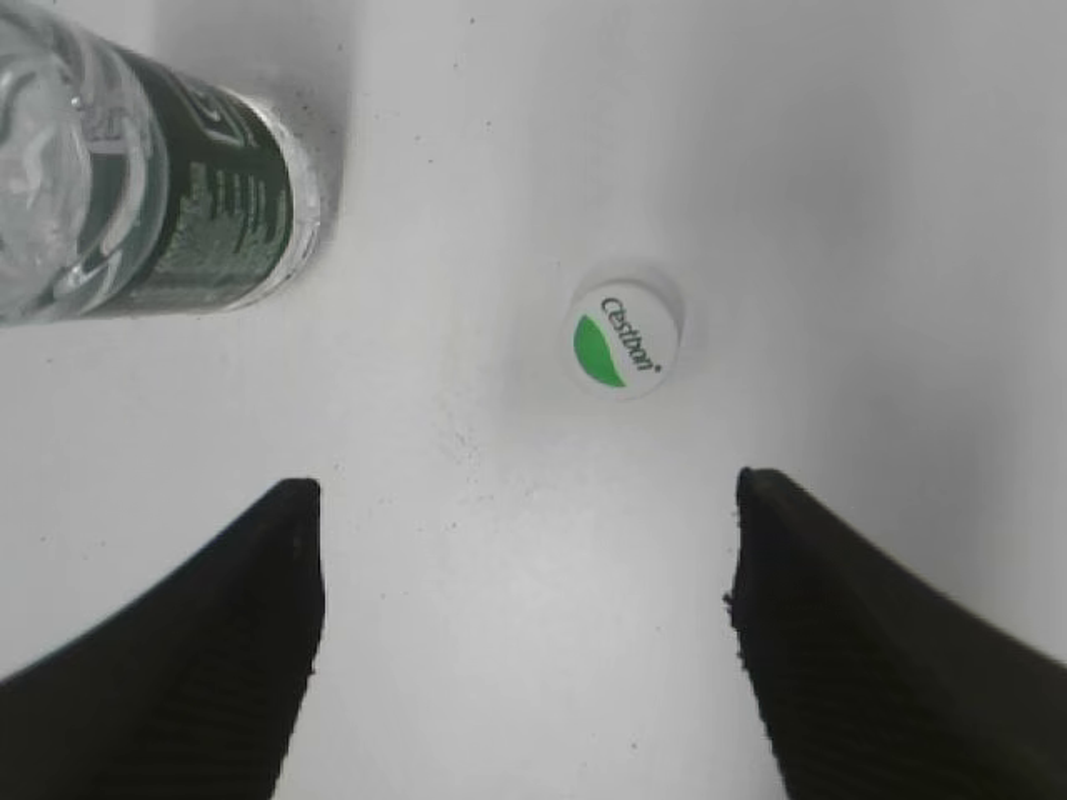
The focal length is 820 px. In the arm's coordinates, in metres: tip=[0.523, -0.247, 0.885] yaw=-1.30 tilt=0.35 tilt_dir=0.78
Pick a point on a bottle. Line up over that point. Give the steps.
Bottle: at (157, 192)
Where the gripper would land: (591, 415)
Gap right in the image: about -0.074 m
Gap up in the image: about 0.054 m
Image right, in the arm's axes = (cos(yaw), sin(yaw)) = (cos(-1.30), sin(-1.30)) = (0.267, -0.964)
Image up, in the arm's axes = (-sin(yaw), cos(yaw)) = (0.964, 0.267)
Move = gap right * image right + gap up * image up = -0.074 * (0.267, -0.964) + 0.054 * (0.964, 0.267) = (0.032, 0.086) m
Goal = tip + move = (0.523, -0.247) + (0.032, 0.086) = (0.555, -0.161) m
Length of the move = sqrt(0.032^2 + 0.086^2) = 0.092 m
Lined up before the move (within 0.02 m)? 0.092 >= 0.02, so no
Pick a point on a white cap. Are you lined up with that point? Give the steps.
White cap: at (621, 325)
Where the gripper would land: (591, 415)
Gap right in the image: about 0.008 m
Gap up in the image: about 0.026 m
Image right, in the arm's axes = (cos(yaw), sin(yaw)) = (cos(-1.30), sin(-1.30)) = (0.267, -0.964)
Image up, in the arm's axes = (-sin(yaw), cos(yaw)) = (0.964, 0.267)
Move = gap right * image right + gap up * image up = 0.008 * (0.267, -0.964) + 0.026 * (0.964, 0.267) = (0.027, -0.001) m
Goal = tip + move = (0.523, -0.247) + (0.027, -0.001) = (0.550, -0.248) m
Length of the move = sqrt(0.027^2 + (-0.001)^2) = 0.027 m
Lined up (within 0.02 m)? 0.027 >= 0.02, so no
